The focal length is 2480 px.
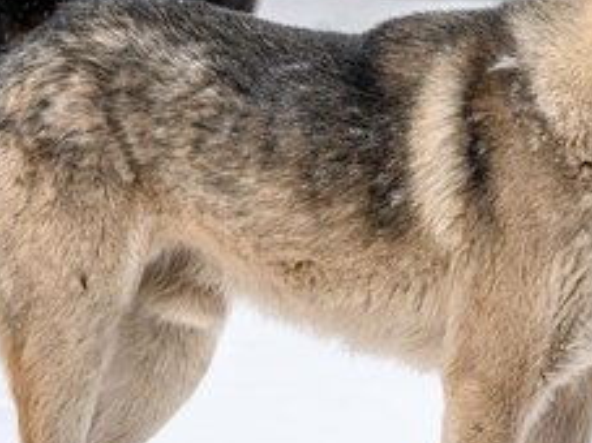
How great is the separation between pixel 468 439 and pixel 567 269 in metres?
0.34

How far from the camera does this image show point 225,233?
15.2 feet

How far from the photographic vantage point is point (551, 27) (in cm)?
454

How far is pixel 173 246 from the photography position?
15.5 ft

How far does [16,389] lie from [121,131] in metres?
0.52

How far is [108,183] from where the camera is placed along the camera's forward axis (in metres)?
4.62

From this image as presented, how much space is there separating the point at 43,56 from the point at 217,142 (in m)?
0.39

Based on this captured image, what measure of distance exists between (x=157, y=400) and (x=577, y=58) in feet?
3.65

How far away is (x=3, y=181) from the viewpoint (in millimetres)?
4684

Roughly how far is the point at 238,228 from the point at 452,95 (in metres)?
0.47

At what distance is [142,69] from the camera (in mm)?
4713

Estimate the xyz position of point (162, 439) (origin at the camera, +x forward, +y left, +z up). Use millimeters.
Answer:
(6273, 334, -548)

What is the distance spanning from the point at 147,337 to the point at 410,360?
23.0 inches

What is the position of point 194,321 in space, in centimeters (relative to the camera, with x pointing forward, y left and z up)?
(482, 20, -19)

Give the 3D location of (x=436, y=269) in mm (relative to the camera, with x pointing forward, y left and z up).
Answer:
(4445, -252, -86)

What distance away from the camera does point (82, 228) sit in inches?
181

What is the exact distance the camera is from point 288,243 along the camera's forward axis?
15.1 ft

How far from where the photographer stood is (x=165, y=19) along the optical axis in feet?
15.7
